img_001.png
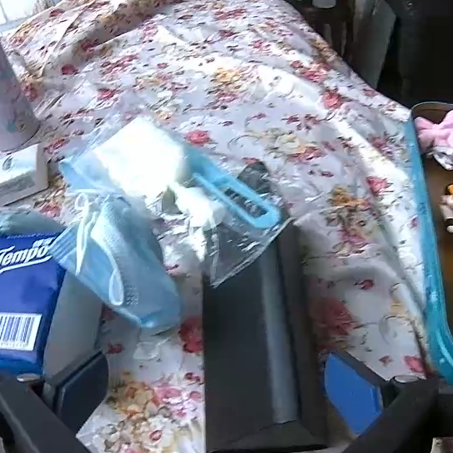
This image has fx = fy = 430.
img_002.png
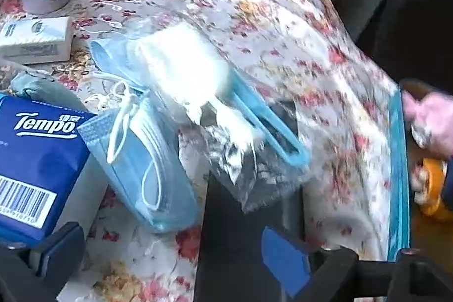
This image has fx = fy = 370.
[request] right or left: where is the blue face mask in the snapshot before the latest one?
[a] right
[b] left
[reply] b
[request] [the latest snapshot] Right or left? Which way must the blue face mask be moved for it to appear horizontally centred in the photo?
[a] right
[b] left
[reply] a
